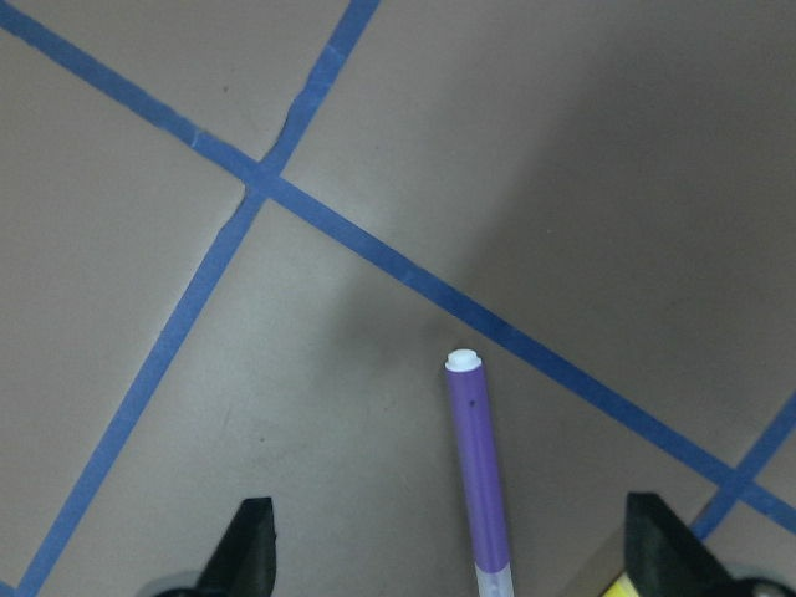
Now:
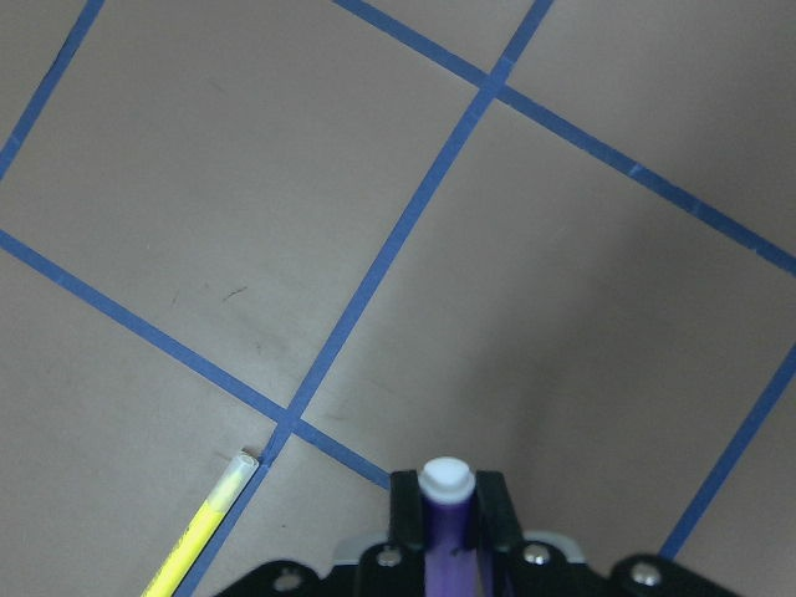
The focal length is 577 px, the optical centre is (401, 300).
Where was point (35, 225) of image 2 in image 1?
[370, 194]
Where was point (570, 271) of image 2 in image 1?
out of view
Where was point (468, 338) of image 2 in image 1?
out of view
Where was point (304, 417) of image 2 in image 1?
[757, 480]
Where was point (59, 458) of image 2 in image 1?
[400, 526]
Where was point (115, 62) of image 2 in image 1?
out of view
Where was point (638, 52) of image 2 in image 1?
out of view
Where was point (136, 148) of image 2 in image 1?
[542, 71]
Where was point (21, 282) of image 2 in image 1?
[347, 282]
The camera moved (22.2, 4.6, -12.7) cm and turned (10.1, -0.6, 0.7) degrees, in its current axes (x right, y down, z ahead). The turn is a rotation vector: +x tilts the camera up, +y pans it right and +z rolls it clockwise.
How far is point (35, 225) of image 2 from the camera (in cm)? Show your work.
Same point in image 1: (370, 194)
Lens distortion: small
Without the rotation = (370, 194) rotated by (-10.1, 0.6, -0.7) degrees = (376, 297)
Disparity in x = 376 − 35 = 341 px
Pixels from centre = 376 − 401 = -25 px
Depth = (focal length × move right − pixels from centre × move ahead) ÷ disparity = (577 × 22.2 − (-25) × (-12.7)) ÷ 341 = (12809.4 − 317.5) ÷ 341 = 12491.9 ÷ 341 = 36.6 cm
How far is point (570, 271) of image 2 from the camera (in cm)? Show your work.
Same point in image 1: out of view, so can't triangulate
Depth ≈ 34.9 cm
